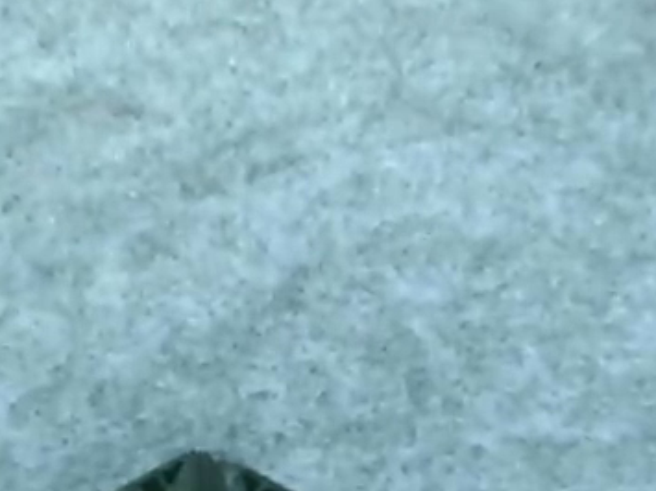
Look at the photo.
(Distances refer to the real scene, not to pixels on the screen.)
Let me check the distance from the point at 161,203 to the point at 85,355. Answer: It's about 1.1 in.
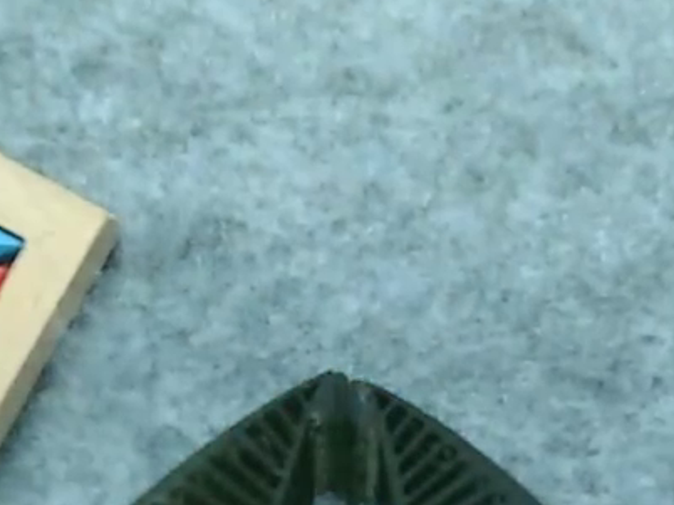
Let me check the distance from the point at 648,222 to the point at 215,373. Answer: It's about 3.0 in.
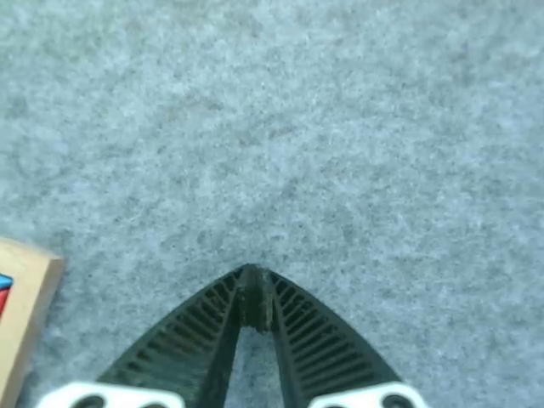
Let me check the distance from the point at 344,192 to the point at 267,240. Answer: It's about 1.2 in.
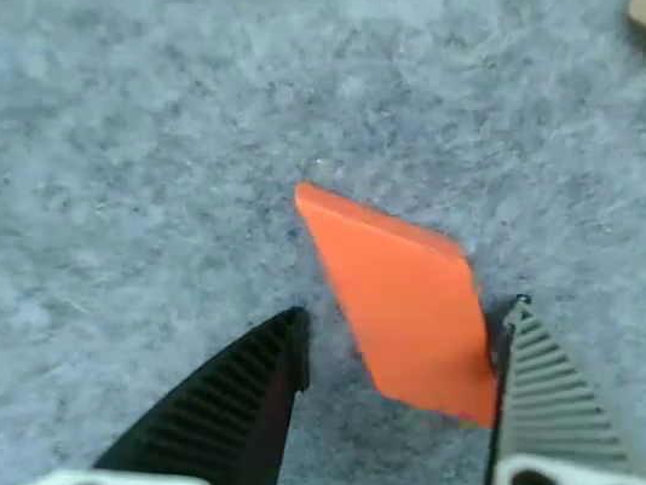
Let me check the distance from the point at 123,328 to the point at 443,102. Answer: It's about 3.1 in.
